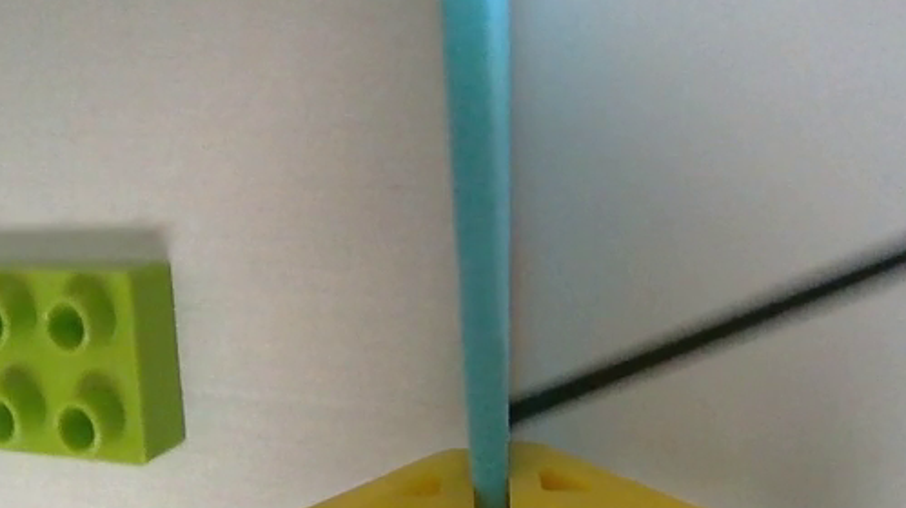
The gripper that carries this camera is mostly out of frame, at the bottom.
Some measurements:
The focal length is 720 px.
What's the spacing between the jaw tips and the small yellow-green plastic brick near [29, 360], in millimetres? 82 mm away.
